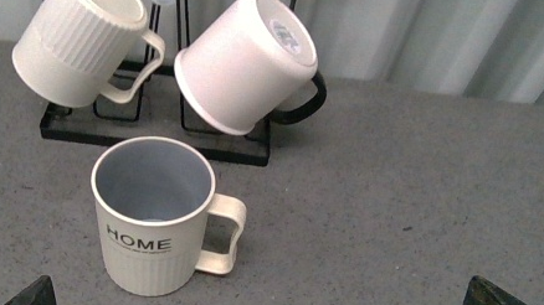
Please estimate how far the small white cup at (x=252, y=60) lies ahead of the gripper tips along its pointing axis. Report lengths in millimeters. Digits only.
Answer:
296
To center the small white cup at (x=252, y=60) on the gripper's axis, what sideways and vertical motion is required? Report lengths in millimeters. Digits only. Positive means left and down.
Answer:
-23, 41
